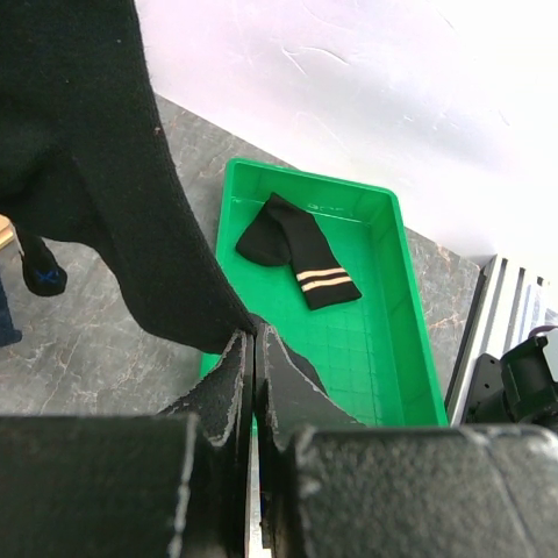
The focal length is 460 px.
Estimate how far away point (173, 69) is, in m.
0.784
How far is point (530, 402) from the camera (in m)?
0.412
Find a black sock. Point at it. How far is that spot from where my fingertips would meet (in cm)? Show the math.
Where the fingertips would meet: at (256, 337), depth ≈ 14.9 cm
Black sock: at (326, 284), depth ≈ 58.5 cm
Forward = object depth − fingertip depth = 58.5 − 14.9 = 43.6 cm
Right of the fingertips ≈ 8.5 cm
Down from the fingertips ≈ -1.4 cm
Straight-line distance = √(forward² + right² + down²) = √(43.6² + 8.5² + (-1.4)²) = 44.4 cm
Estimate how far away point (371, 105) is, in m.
0.660
